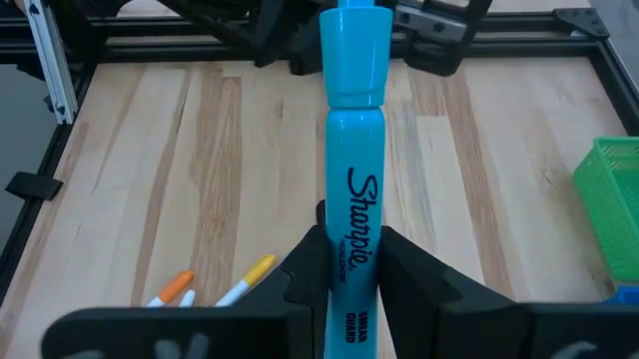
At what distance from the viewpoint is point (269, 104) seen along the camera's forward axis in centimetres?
43.6

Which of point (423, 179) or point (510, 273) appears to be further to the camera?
point (423, 179)

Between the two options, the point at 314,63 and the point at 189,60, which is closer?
the point at 314,63

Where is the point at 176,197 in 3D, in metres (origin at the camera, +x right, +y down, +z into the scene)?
(-0.168, 0.019, 0.376)

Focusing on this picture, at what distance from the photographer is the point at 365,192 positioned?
0.085 meters

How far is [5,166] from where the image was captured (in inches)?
15.27

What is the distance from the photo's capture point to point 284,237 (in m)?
0.355

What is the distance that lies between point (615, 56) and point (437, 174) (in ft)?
1.065

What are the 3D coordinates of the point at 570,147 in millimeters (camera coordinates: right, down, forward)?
(315, -43, 404)

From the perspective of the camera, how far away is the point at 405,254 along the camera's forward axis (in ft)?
0.268

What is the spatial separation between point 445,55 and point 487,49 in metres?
0.328

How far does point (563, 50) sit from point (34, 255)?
0.724m

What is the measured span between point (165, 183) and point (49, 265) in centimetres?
14.2

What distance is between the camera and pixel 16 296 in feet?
1.077

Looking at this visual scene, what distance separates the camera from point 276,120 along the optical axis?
1.392 ft

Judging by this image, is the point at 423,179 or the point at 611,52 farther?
the point at 611,52

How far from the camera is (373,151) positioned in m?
0.083

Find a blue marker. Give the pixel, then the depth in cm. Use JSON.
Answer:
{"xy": [354, 200], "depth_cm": 8.6}
